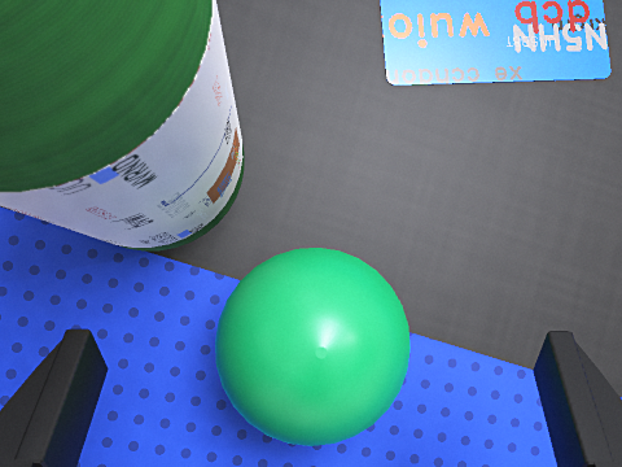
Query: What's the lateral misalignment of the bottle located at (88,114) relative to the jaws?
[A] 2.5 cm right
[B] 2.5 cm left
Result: [B] 2.5 cm left
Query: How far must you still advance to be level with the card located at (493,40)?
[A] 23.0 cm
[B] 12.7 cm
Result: [B] 12.7 cm
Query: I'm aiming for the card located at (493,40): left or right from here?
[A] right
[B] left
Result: [A] right
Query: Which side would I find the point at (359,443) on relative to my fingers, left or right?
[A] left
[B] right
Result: [B] right
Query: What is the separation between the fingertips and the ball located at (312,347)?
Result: 0.7 cm
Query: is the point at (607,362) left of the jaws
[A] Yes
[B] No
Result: [B] No
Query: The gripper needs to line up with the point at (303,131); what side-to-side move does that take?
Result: 0.9 cm left
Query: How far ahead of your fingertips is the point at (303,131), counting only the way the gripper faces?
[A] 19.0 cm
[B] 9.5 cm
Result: [B] 9.5 cm
